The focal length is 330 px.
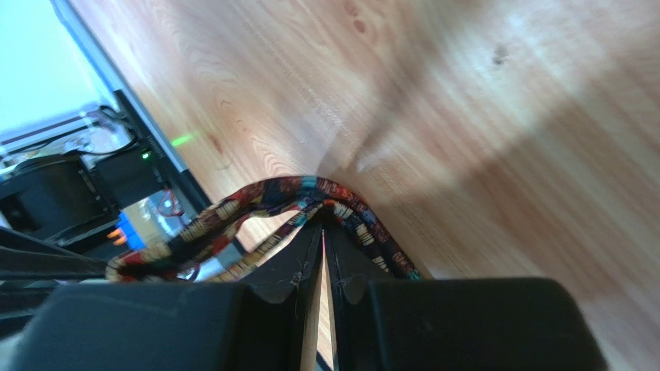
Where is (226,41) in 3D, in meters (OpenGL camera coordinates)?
(-0.045, 0.065, -0.151)

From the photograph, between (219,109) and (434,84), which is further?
(219,109)

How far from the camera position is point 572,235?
73 millimetres

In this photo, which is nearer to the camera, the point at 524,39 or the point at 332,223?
the point at 524,39

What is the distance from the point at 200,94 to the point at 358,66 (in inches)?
5.69

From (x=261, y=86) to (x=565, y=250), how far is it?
0.124m

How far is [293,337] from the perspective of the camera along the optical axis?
58 mm

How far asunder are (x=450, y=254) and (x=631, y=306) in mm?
44

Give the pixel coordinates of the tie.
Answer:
[264,197]

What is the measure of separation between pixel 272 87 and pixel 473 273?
0.103 metres

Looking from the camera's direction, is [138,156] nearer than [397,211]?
No

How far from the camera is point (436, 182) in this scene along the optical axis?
0.096 m

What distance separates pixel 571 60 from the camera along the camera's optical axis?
0.058m

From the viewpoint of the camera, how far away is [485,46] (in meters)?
0.068

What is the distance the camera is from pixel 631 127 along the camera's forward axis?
0.056 meters

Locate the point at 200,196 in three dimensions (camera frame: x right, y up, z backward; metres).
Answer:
(-0.134, -0.013, -0.357)

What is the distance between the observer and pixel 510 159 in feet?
0.248

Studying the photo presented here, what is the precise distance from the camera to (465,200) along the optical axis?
0.091 meters
